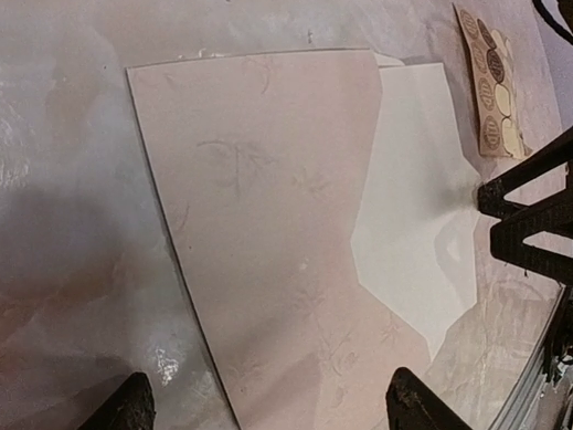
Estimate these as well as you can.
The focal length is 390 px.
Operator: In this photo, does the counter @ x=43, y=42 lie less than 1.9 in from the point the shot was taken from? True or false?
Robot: false
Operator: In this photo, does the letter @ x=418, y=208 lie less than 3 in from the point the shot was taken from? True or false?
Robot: false
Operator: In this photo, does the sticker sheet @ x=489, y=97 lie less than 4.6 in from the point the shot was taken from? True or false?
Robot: false
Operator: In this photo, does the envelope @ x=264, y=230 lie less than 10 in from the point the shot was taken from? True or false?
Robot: true
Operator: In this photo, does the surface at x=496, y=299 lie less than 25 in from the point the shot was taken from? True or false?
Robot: true
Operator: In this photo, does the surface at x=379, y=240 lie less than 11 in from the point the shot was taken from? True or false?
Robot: true
